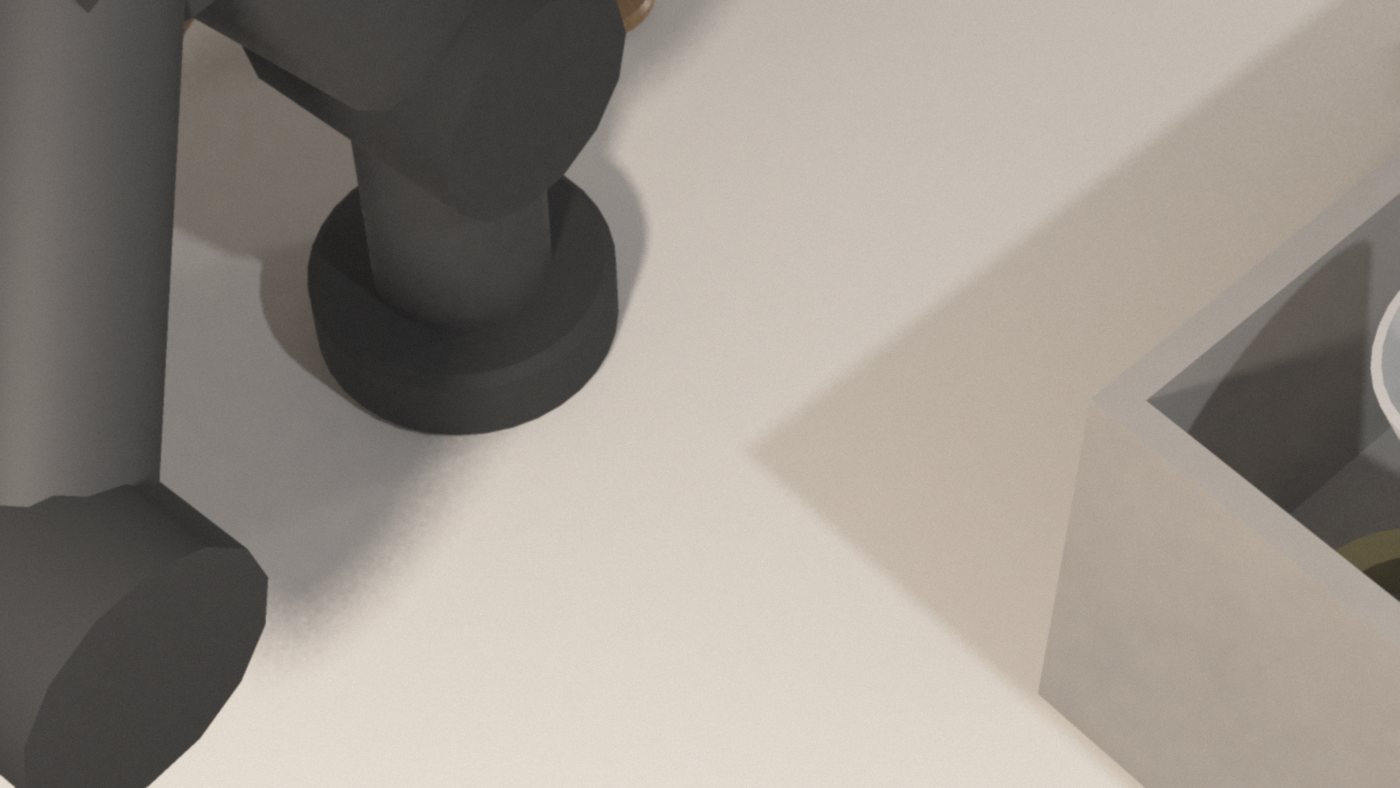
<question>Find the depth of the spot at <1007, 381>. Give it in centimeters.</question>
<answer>102.9 cm</answer>
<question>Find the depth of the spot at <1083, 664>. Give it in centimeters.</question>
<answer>91.3 cm</answer>
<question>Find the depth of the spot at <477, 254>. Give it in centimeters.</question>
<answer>96.8 cm</answer>
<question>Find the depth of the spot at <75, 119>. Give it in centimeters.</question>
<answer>70.6 cm</answer>
